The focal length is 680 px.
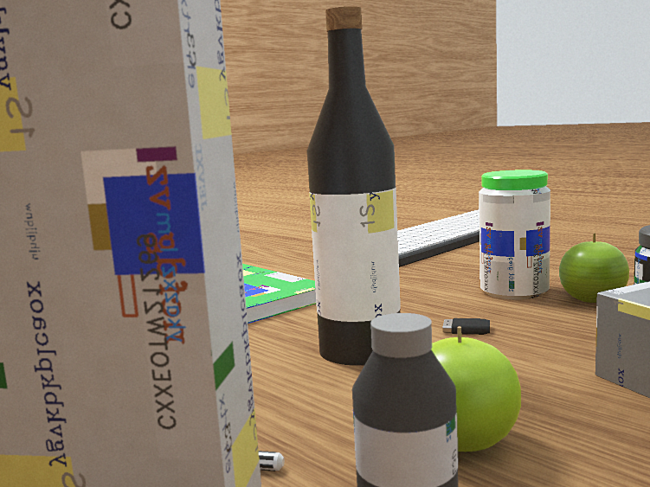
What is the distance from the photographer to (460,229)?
3.589ft

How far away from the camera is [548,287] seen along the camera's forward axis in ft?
2.502

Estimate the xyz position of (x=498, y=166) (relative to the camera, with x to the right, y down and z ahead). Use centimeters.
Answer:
(57.6, -25.5, 224.7)

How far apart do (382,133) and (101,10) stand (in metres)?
0.333

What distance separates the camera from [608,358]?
20.60 inches

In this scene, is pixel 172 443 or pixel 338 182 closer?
pixel 172 443

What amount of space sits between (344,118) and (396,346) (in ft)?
0.921

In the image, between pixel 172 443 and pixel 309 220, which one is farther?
pixel 309 220

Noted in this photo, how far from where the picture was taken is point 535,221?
2.405 feet

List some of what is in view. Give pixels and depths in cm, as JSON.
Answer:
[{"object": "jar", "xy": [515, 233], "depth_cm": 73.4}, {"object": "plug", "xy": [466, 326], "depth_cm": 64.9}, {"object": "bottle", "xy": [405, 419], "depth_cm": 31.9}]

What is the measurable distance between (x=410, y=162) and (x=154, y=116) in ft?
7.868

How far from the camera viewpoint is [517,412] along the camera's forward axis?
1.369ft

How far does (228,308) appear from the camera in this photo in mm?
312

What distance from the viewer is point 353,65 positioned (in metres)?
0.563

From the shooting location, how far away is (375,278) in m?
0.576

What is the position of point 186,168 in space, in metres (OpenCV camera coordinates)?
(-0.056, -0.030, 0.273)

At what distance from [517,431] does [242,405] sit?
21.7cm
